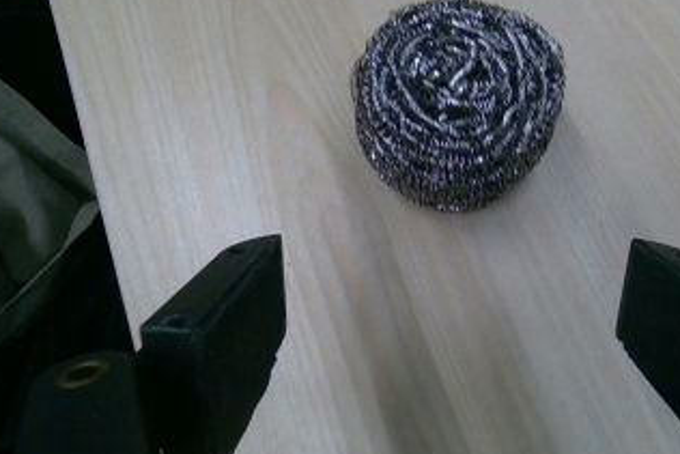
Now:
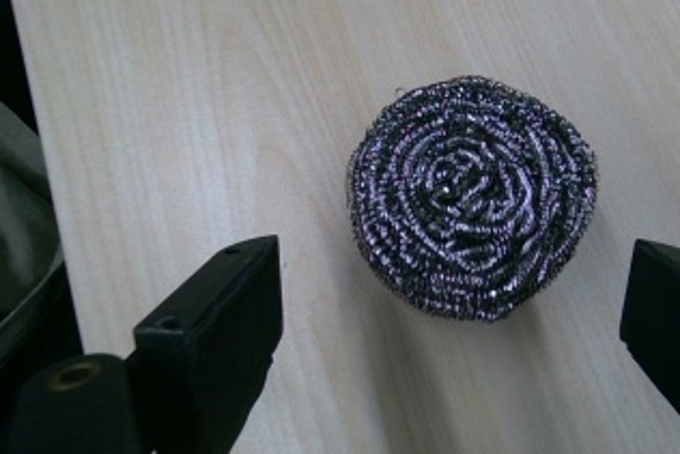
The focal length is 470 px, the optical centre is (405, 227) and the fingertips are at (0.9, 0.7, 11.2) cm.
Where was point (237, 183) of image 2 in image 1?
[251, 117]
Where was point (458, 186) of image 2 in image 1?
[447, 73]
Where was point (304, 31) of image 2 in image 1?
out of view
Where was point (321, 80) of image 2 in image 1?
[322, 27]
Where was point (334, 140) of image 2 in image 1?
[336, 77]
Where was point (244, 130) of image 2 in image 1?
[255, 71]
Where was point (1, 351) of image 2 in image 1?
[20, 318]
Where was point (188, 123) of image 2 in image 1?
[205, 68]
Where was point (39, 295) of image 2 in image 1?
[57, 265]
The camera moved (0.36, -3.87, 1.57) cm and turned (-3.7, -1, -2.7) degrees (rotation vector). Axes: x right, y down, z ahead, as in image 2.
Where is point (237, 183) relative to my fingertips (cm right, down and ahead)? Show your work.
Match in image 1: (251, 117)
Lens distortion: small
Corrected for the turn = (251, 117) rotated by (3.7, 1, 2.7) degrees = (263, 78)
Disparity in y = 78 - 183 = -105 px
Pixels from centre = 78 - 227 = -149 px
Depth = (focal length × move down - pixels from centre × move ahead) / disparity = (470 × (-3.87) - (-149) × 1.57) / (-105) = (-1818.9 - (-233.93)) / (-105) = -1584.97 / (-105) = 15.1 cm
Right of the camera = (x - centre x) × depth / focal length = (237 - 405) × 15.1 / 470 = -5.4 cm
Down from the camera = (y - centre y) × depth / focal length = (183 - 227) × 15.1 / 470 = -1.4 cm
Offset = (right, down, depth) - fingertips = (-5.4, -1.4, 15.1) - (0.9, 0.7, 11.2) = (-6.3, -2.1, 3.9) cm
Would the fingertips close on that exact spot? no
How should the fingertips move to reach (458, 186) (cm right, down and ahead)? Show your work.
Match in image 1: (447, 73)
Lens distortion: small
Corrected for the turn = (447, 73) rotated by (3.7, 1, 2.7) degrees = (465, 41)
Disparity in y = 41 - 186 = -145 px
Pixels from centre = 41 - 227 = -186 px
Depth = (focal length × move down - pixels from centre × move ahead) / disparity = (470 × (-3.87) - (-186) × 1.57) / (-145) = (-1818.9 - (-292.02)) / (-145) = -1526.88 / (-145) = 10.5 cm
Right of the camera = (x - centre x) × depth / focal length = (458 - 405) × 10.5 / 470 = 1.2 cm
Down from the camera = (y - centre y) × depth / focal length = (186 - 227) × 10.5 / 470 = -0.9 cm
Offset = (right, down, depth) - fingertips = (1.2, -0.9, 10.5) - (0.9, 0.7, 11.2) = (0.3, -1.6, -0.7) cm
Would the fingertips close on that exact spot? maybe
